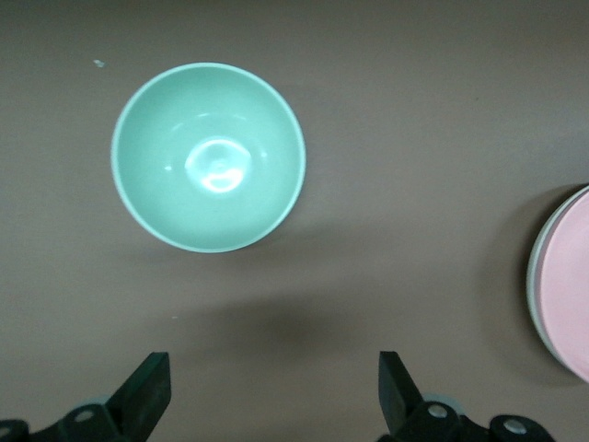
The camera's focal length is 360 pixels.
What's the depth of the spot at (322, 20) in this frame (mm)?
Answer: 313 millimeters
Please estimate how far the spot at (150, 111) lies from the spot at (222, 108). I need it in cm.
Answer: 5.5 centimeters
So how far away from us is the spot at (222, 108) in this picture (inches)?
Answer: 11.3 inches
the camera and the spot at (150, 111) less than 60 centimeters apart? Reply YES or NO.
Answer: YES
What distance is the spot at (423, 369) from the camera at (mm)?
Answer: 338 millimeters
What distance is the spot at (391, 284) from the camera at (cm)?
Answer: 33.1 centimeters
